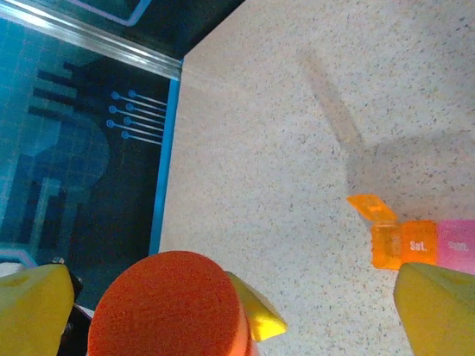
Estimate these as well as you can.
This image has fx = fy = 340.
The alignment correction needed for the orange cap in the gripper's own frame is 2.1 centimeters to the left and 2.0 centimeters down.
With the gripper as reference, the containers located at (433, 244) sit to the right.
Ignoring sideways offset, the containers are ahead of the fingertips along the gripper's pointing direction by 13.0 centimeters.
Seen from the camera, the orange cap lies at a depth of 10.8 centimeters.
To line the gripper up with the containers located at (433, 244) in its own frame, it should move 15.4 centimeters to the right and 9.9 centimeters down.
